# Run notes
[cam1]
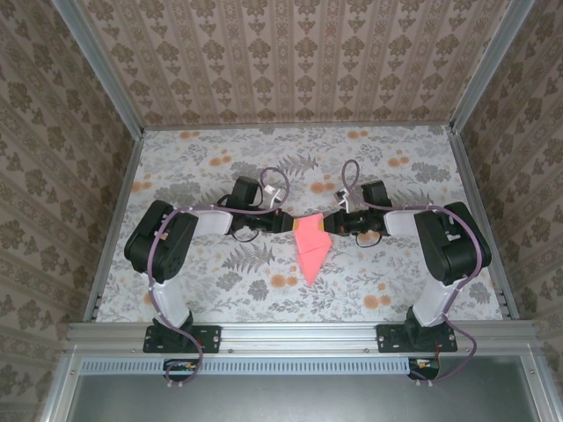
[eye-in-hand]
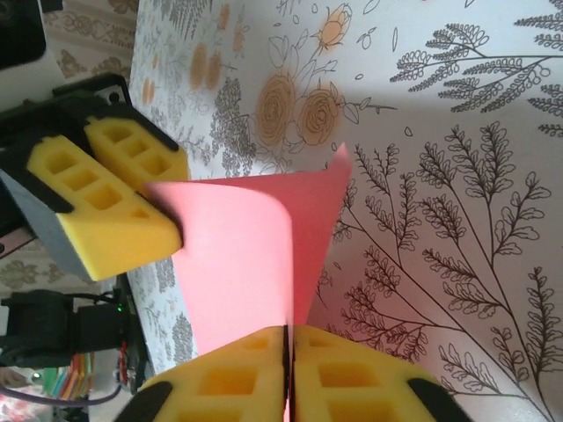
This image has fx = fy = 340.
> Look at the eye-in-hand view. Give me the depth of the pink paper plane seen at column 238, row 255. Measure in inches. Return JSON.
{"result_in": 4.5}
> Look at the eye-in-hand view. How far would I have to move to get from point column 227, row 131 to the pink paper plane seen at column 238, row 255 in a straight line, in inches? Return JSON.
{"result_in": 5.8}
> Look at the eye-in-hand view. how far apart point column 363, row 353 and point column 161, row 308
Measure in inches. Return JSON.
{"result_in": 13.4}
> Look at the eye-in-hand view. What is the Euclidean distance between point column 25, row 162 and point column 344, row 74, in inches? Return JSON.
{"result_in": 5.1}
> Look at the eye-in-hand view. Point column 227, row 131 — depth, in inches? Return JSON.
{"result_in": 9.6}
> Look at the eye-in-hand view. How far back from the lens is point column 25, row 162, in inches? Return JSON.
{"result_in": 4.9}
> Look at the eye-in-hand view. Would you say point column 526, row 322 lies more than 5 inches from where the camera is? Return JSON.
{"result": false}
